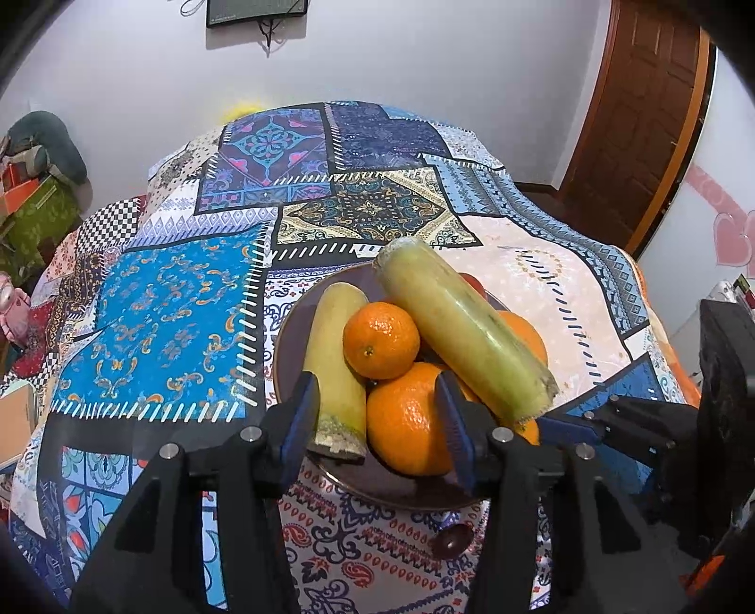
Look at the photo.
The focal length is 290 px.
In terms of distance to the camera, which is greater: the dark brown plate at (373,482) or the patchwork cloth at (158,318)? The patchwork cloth.
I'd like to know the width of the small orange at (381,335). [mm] 37 mm.
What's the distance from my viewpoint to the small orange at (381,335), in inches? 5.1 in.
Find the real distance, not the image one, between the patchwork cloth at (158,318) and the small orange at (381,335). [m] 0.200 m.
